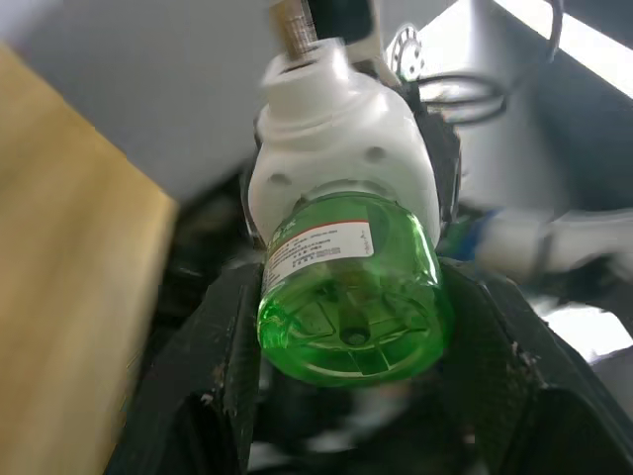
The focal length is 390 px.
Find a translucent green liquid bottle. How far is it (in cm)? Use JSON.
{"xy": [357, 314], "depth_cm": 7.9}
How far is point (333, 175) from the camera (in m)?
0.102
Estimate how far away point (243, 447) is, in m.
0.069
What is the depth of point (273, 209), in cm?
10.9
